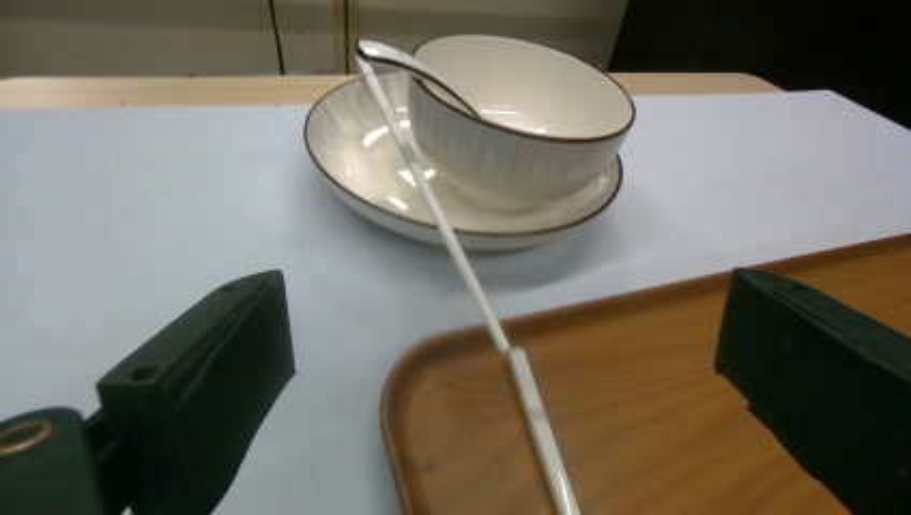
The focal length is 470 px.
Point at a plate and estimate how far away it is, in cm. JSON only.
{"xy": [353, 149], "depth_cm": 28.2}
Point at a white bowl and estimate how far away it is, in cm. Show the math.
Position in the image: (521, 157)
Edge pixels: (409, 105), (620, 147)
Size in the image = sqrt((620 - 409)^2 + (147 - 105)^2) = 215 px
Real size: about 10.0 cm
Distance from the camera = focal length * real size / size in the image = 470 * 10.0 / 215 = 21.9 cm
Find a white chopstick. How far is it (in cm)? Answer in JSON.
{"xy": [523, 378], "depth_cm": 18.1}
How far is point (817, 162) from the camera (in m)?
0.389
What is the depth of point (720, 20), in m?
1.122
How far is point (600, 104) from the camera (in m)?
0.255
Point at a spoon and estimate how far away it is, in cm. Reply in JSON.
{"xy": [374, 52], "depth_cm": 19.4}
